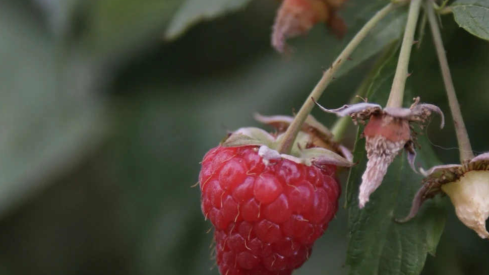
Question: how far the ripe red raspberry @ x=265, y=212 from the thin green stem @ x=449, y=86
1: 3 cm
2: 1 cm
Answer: 1

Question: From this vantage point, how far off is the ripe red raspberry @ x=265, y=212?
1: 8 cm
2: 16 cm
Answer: 2

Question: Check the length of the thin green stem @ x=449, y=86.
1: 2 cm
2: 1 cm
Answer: 1

